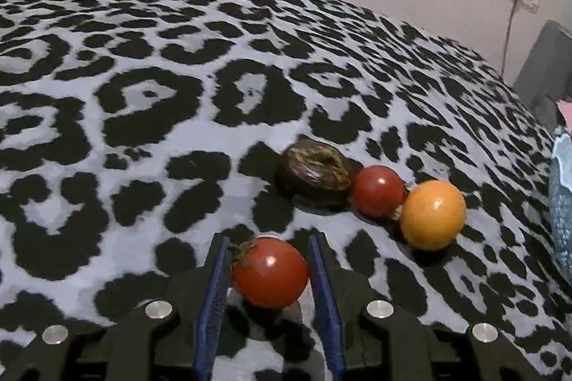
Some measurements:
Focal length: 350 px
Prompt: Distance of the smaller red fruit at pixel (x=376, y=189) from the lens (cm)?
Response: Roughly 18.1 centimeters from the viewpoint.

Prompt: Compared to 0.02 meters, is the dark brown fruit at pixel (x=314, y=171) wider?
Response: yes

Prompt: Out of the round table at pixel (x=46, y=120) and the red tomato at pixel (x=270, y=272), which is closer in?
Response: It's the red tomato.

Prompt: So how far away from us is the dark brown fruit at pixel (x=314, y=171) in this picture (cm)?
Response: Approximately 17.7 centimeters.

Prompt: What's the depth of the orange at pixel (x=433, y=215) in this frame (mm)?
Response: Approximately 165 millimeters.

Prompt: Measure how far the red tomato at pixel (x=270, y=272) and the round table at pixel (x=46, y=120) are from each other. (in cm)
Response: Somewhere around 15.9 centimeters.

